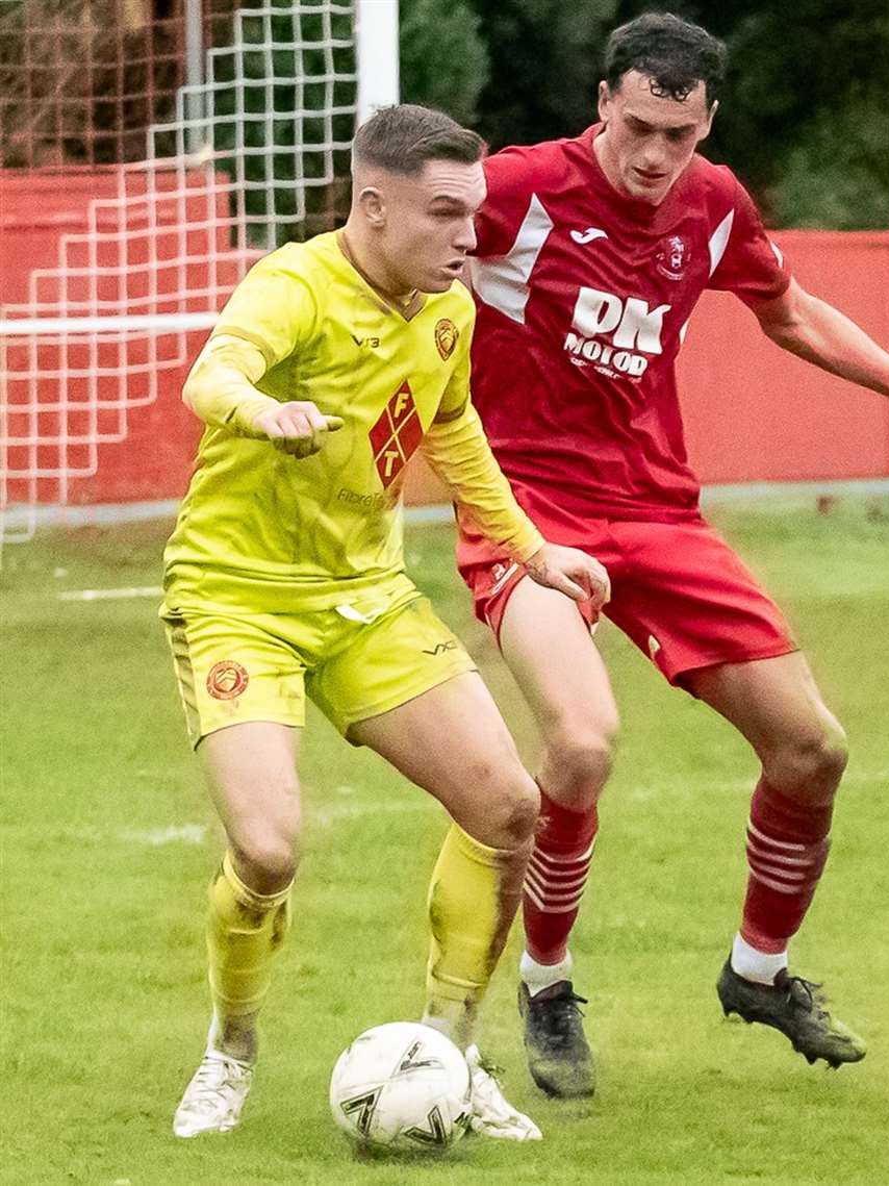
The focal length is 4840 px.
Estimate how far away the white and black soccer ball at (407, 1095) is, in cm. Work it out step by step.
Endpoints: (328, 1087), (469, 1087)
Actual size ≈ 26.2 cm
Size in pixels = 469 - 328 = 141 px
Distance = focal length × actual size / size in pixels = 4840 × 26.2 / 141 = 899.3 cm
